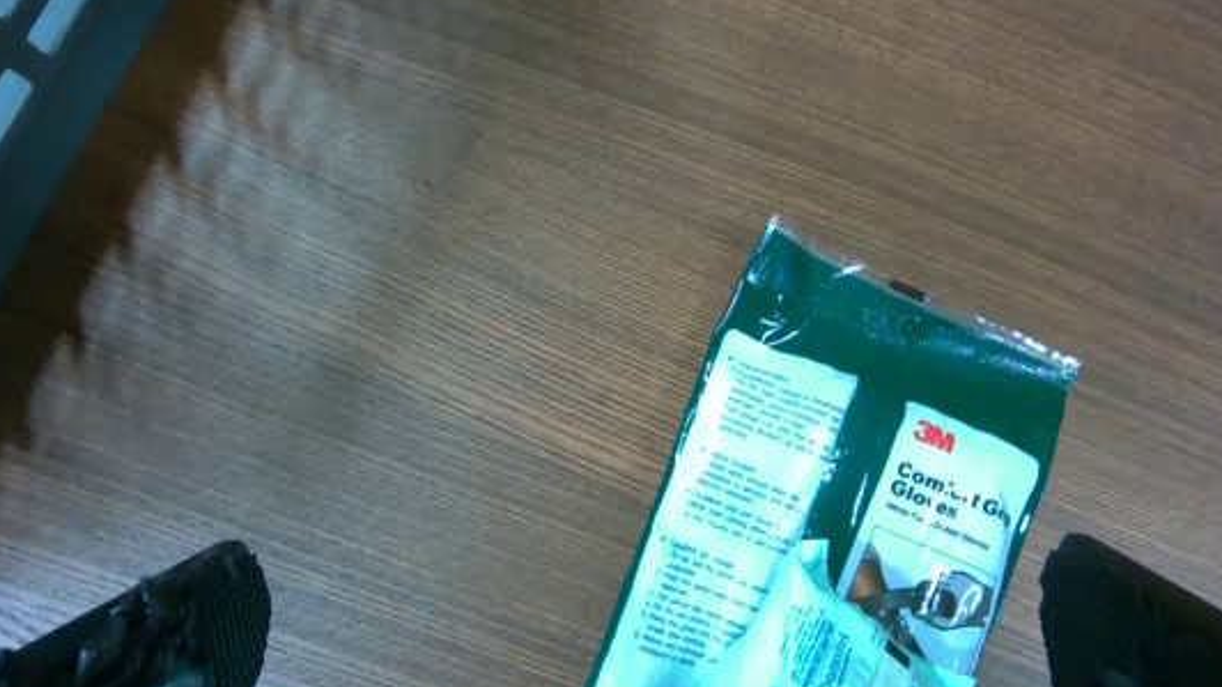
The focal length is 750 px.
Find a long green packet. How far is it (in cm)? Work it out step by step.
Position in the image: (867, 442)
Endpoints: (666, 470), (1003, 592)
Size in pixels = √((1003 − 666)² + (592 − 470)²) = 358 px
Physical size ≈ 12.8 cm
Distance from the camera = focal length × physical size / size in pixels = 750 × 12.8 / 358 = 26.8 cm
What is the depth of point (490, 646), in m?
0.259
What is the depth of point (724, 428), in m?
0.264
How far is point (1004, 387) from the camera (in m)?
0.282
